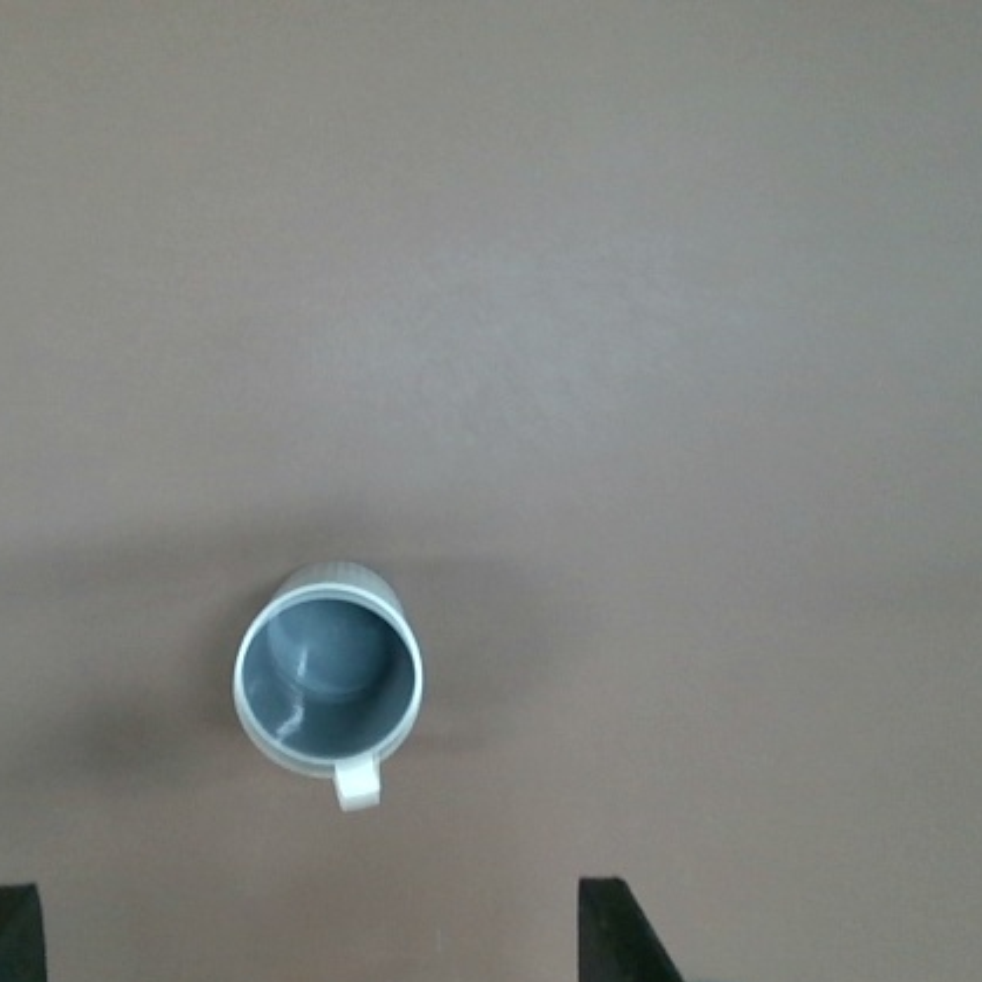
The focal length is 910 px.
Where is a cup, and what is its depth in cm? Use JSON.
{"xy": [326, 662], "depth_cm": 48.2}
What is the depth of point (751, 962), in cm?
51.1
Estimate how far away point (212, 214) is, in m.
0.450
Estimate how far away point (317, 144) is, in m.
0.445
